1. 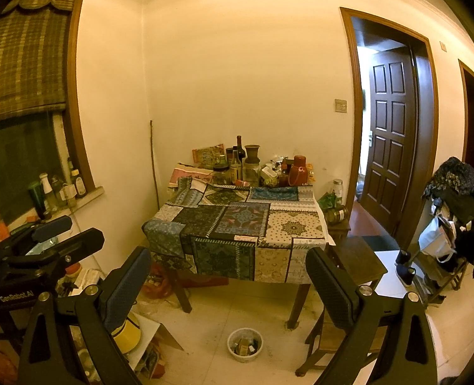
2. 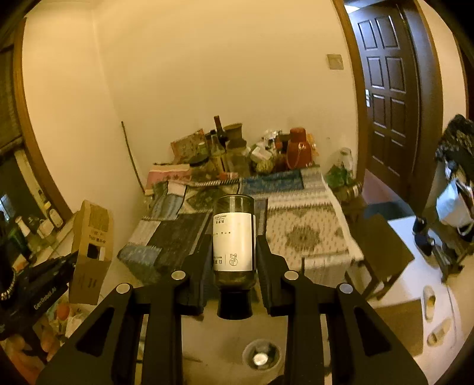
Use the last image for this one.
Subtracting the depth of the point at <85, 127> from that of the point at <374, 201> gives 57.0 cm.
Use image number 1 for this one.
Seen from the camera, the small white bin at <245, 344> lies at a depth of 74.7 cm.
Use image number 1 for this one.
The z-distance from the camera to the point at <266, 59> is 100.1 cm.
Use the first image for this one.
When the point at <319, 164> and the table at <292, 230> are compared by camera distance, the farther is the point at <319, 164>.
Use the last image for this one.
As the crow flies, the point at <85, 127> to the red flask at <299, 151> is 115.0 cm.
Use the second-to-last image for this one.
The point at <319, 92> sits 102.3 cm from the camera.
